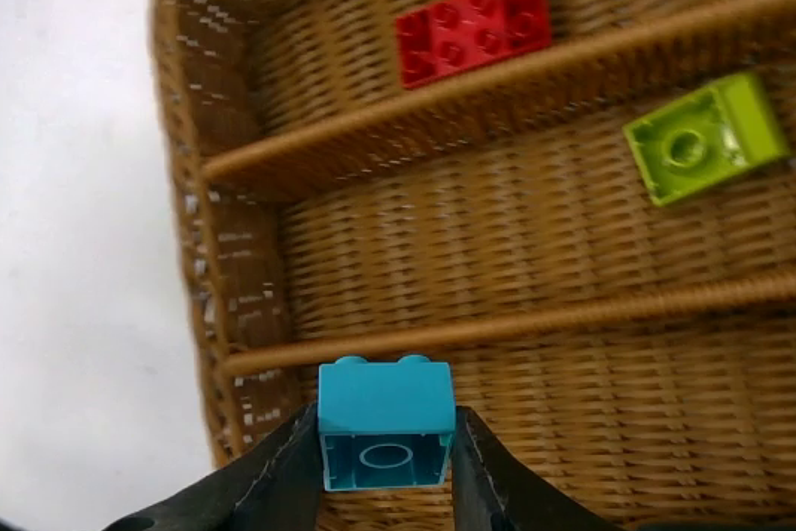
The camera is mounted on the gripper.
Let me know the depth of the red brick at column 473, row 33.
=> The red brick at column 473, row 33 sits about 23.6 centimeters away.
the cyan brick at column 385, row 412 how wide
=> It measures about 3.1 centimeters.
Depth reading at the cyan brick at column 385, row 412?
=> The camera is 13.6 centimeters from the cyan brick at column 385, row 412.
